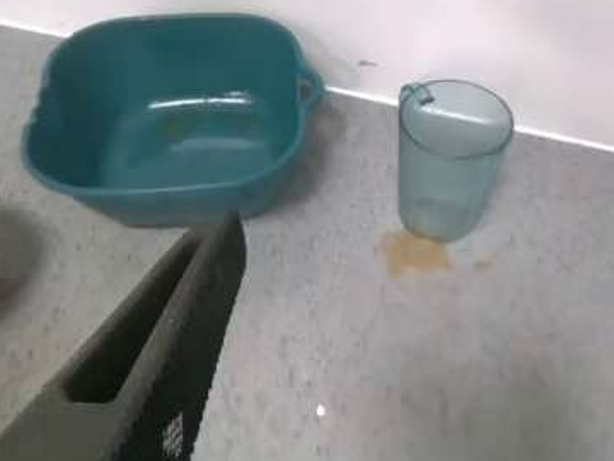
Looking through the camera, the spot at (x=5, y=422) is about 399mm away.
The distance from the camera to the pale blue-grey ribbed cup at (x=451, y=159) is 373mm.
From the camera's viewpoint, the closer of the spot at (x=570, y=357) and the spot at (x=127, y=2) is the spot at (x=570, y=357).
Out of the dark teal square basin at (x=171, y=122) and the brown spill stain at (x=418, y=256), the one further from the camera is the dark teal square basin.
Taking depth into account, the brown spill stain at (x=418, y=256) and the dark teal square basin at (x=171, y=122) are 276mm apart.
